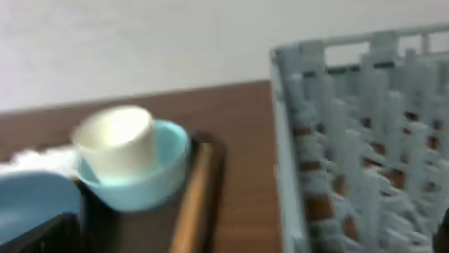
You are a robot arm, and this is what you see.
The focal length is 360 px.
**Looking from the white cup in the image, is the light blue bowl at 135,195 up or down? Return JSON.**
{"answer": "down"}

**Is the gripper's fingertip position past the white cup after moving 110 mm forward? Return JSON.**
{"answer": false}

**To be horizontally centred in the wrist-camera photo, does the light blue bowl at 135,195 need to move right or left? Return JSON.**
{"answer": "right"}

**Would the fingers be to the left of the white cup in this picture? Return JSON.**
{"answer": false}

